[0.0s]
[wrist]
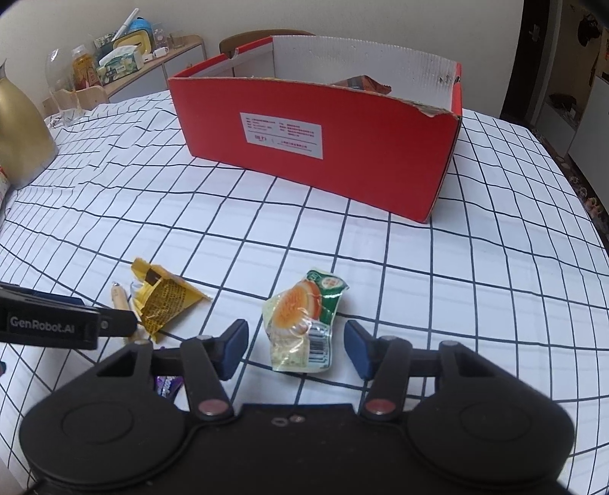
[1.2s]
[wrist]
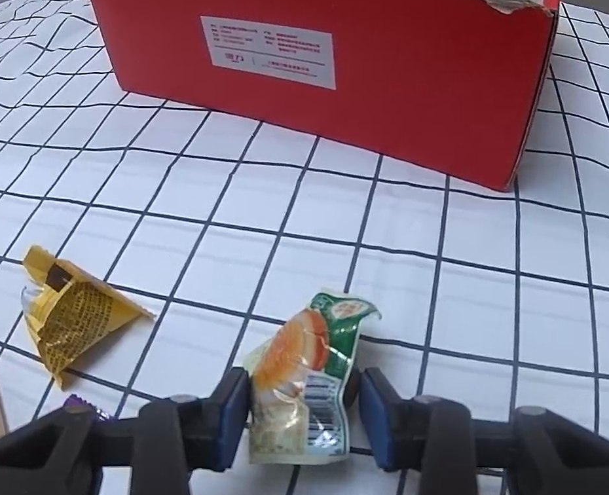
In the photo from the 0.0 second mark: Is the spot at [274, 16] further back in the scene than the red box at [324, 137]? yep
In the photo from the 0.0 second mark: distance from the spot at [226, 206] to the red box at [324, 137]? 111 mm
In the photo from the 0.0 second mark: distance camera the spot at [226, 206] 258 mm
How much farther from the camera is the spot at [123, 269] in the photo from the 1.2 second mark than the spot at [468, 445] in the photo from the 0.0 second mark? 189 mm
